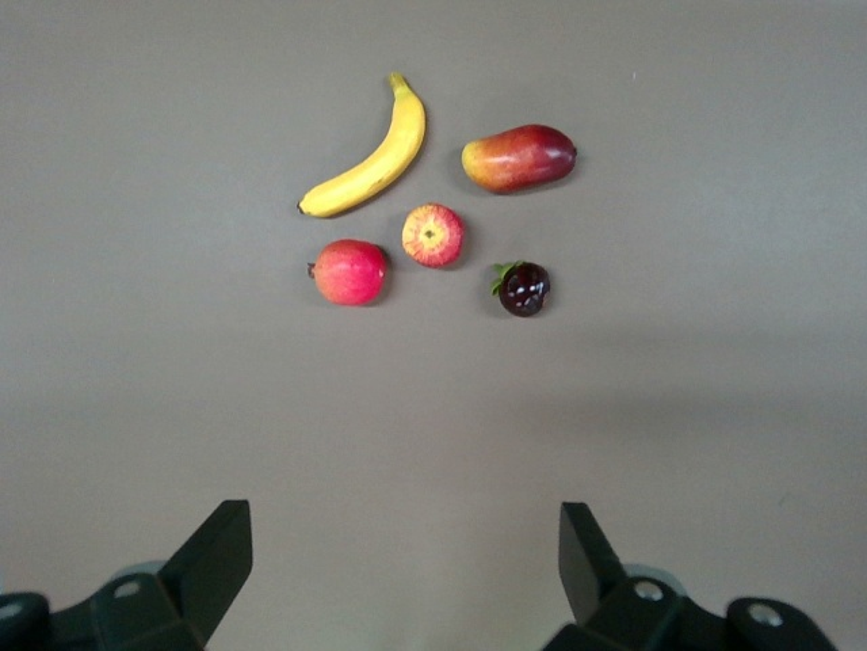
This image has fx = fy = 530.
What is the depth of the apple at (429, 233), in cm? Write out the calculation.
Physical size ≈ 6.6 cm
Endpoints: (404, 225), (462, 245)
Apparent size = √((462 - 404)² + (245 - 225)²) = 61 px
Depth = focal length · physical size / apparent size = 530 · 6.6 / 61 = 57.3 cm
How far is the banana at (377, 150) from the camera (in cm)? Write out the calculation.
Physical size ≈ 16.5 cm
Endpoints: (331, 216), (416, 96)
Apparent size = √((416 - 331)² + (216 - 96)²) = 147 px
Depth = focal length · physical size / apparent size = 530 · 16.5 / 147 = 59.5 cm
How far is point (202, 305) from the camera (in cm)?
66.0
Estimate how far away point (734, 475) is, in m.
0.629
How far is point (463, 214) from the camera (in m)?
0.621
